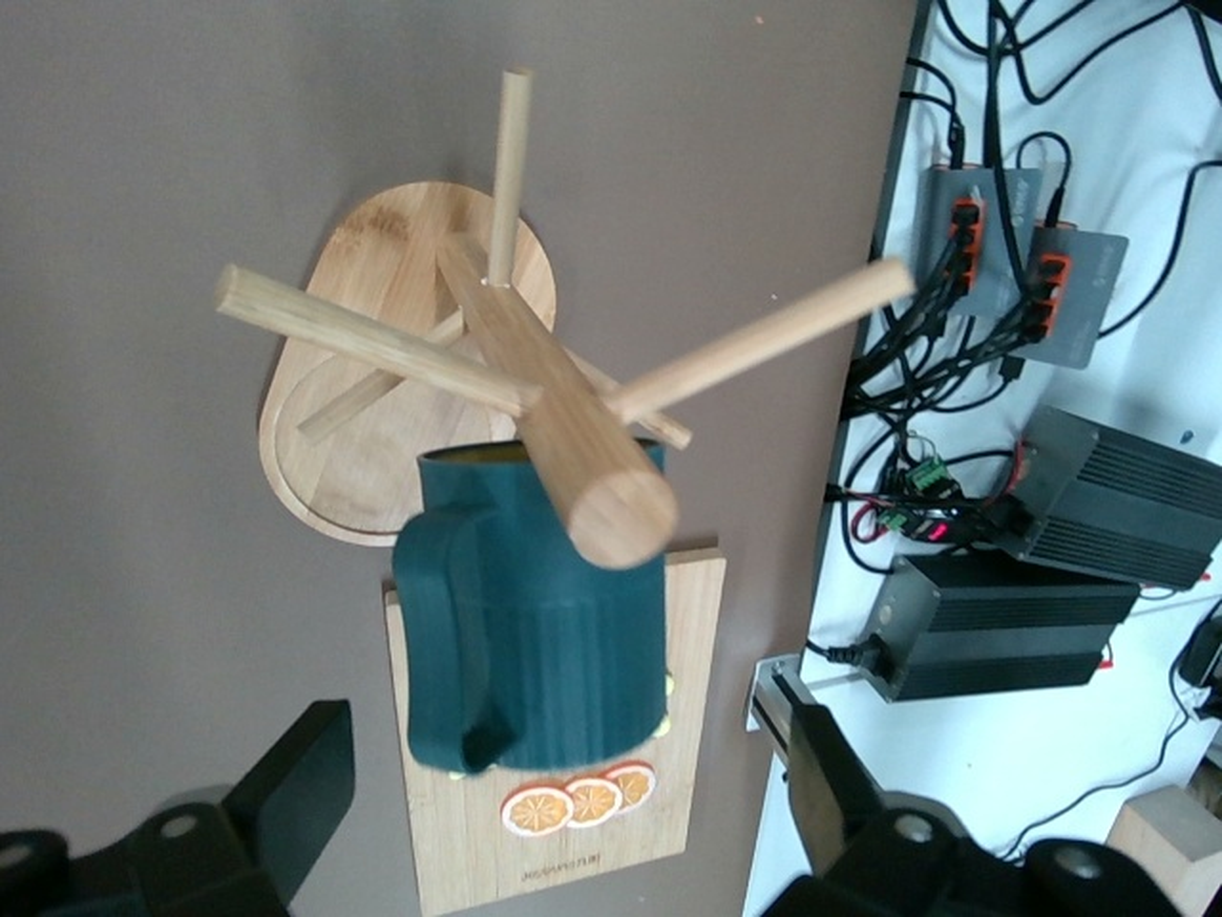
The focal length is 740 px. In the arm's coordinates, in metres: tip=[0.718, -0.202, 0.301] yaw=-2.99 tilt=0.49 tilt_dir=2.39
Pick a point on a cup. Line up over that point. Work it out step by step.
Cup: pixel (545, 612)
Spot straight below the gripper: (520, 608)
Gap right in the picture: about 0.007 m
Gap up in the picture: about -0.002 m
Picture right, in the arm's axes = (cos(yaw), sin(yaw)) = (cos(-2.99), sin(-2.99)) = (-0.989, -0.151)
Picture up, in the arm's axes = (-sin(yaw), cos(yaw)) = (0.151, -0.989)
Move = gap right * picture right + gap up * picture up = 0.007 * (-0.989, -0.151) + (-0.002) * (0.151, -0.989) = (-0.007, 0.001) m
New position = tip + move = (0.718, -0.202) + (-0.007, 0.001) = (0.711, -0.201) m
Length of the move = sqrt((-0.007)^2 + 0.001^2) = 0.007 m
Already lined up (within 0.02 m)? 0.007 < 0.02, so yes
